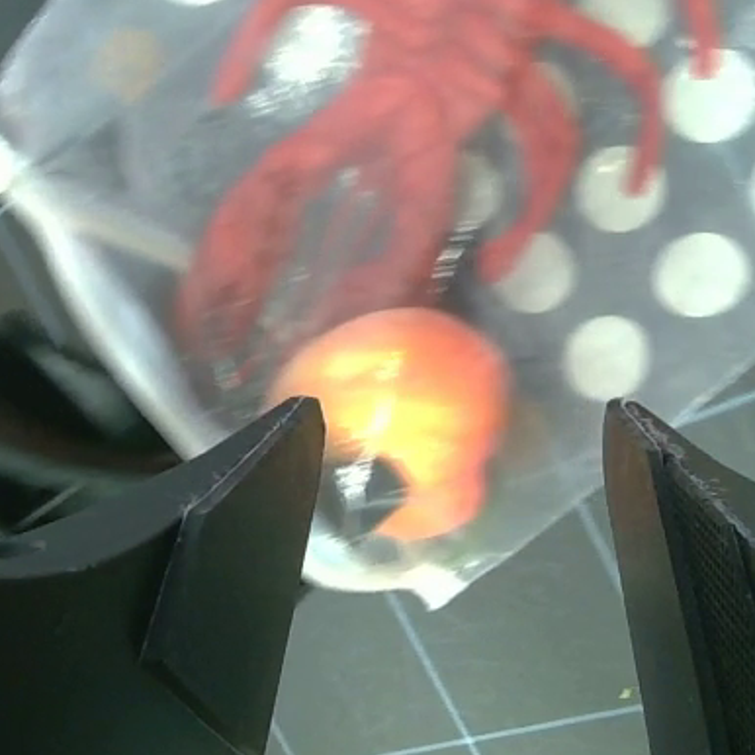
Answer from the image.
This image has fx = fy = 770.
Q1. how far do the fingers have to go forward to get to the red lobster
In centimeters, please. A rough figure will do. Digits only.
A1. 18

